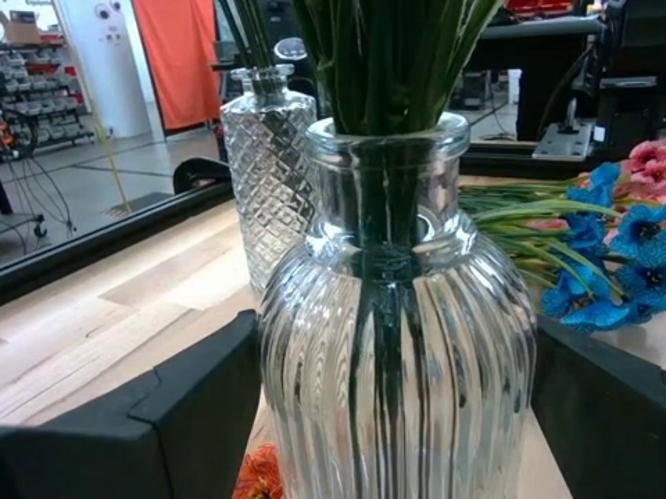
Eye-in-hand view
How much is the distance from the spot at (x=82, y=392) to the spot at (x=268, y=301) (cm)?
16.8 cm.
whats closer to the camera the spot at (x=74, y=348) or the spot at (x=268, y=301)
The spot at (x=268, y=301).
Is the spot at (x=82, y=392) less than 31 cm away from where the picture was taken?
Yes.
Where along the depth axis is the spot at (x=586, y=216), counting from the camera (cm)?
23.6 cm.
Which is farther out, the spot at (x=443, y=172) or the spot at (x=508, y=230)?
The spot at (x=508, y=230).
